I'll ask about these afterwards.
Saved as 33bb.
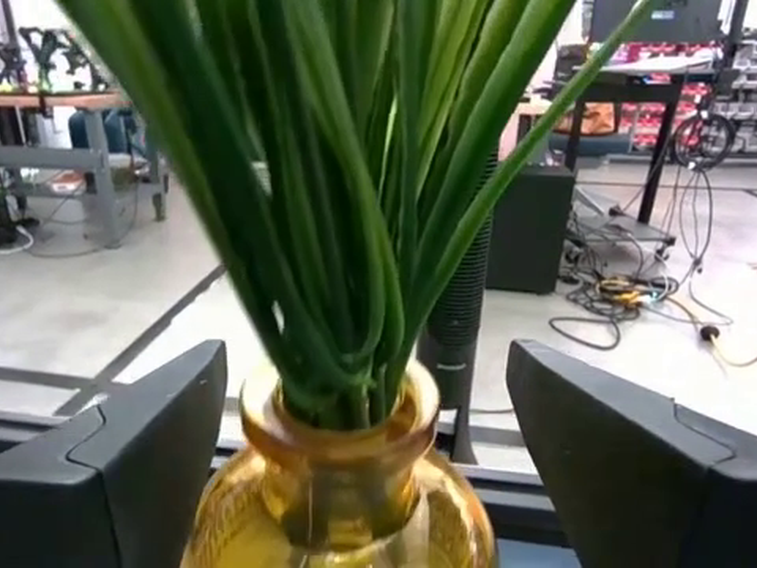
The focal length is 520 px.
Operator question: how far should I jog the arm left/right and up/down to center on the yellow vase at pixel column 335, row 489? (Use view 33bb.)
I'd say 10 millimeters to the left and 12 millimeters down.
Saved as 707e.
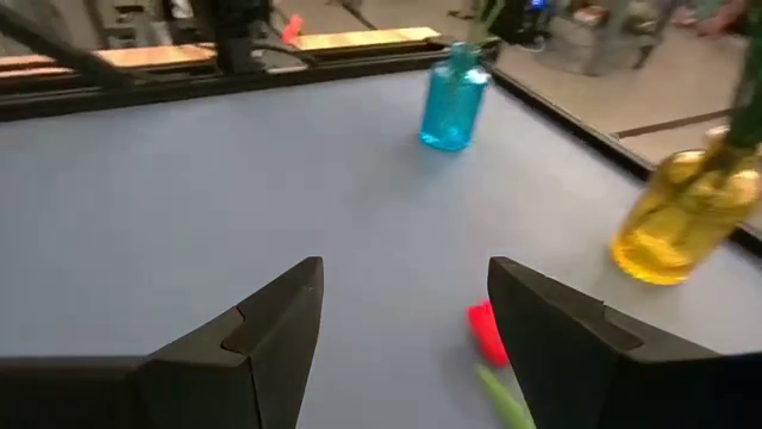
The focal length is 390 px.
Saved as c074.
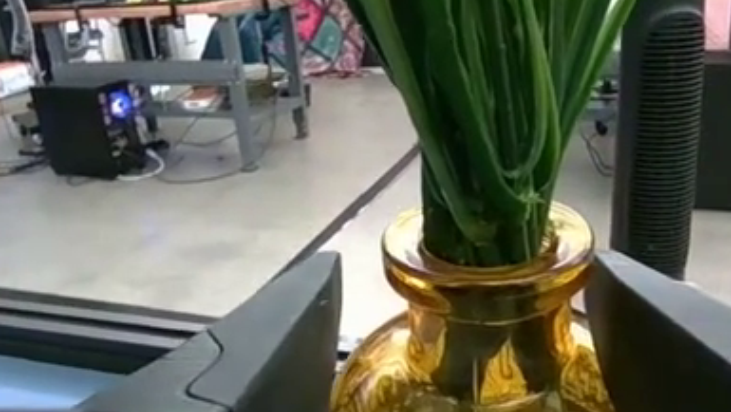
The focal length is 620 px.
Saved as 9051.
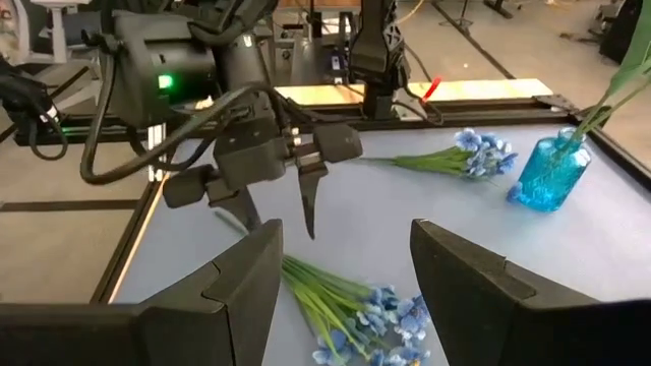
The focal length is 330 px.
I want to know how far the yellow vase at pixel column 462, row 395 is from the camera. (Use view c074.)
Roughly 96 millimeters.
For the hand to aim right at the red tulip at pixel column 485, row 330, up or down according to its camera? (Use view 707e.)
Move down in the image.
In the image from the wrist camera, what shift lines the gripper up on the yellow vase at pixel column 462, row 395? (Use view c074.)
4 millimeters to the left and 10 millimeters down in the gripper frame.
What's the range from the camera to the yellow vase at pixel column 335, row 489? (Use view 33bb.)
Close to 92 millimeters.
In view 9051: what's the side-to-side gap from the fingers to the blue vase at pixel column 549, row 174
278 millimeters to the right, approximately.
